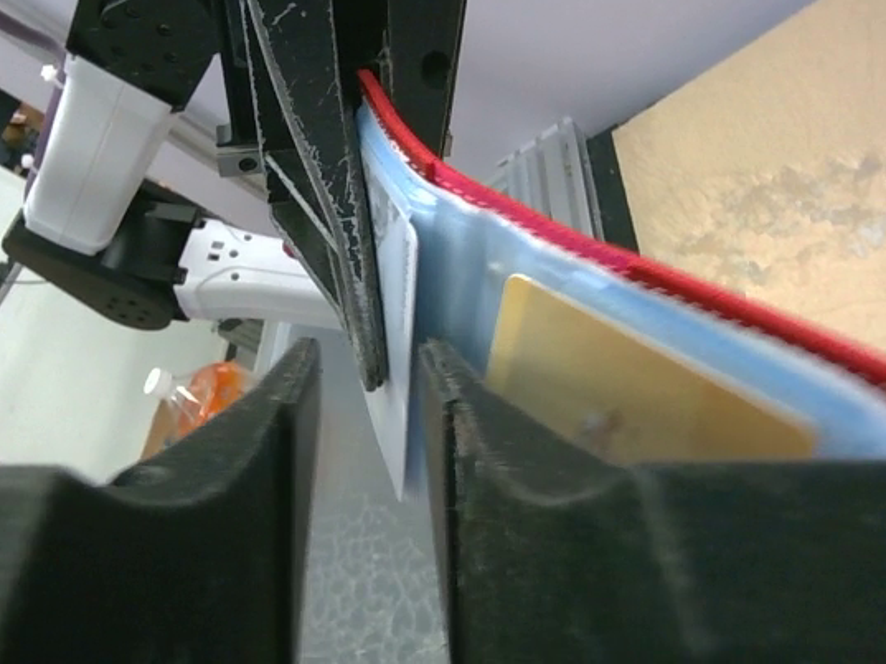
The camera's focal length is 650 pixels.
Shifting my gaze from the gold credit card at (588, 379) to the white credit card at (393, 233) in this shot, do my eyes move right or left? left
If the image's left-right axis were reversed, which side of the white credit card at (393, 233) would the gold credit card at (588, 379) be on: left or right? left
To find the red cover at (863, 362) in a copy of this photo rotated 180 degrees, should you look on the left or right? left
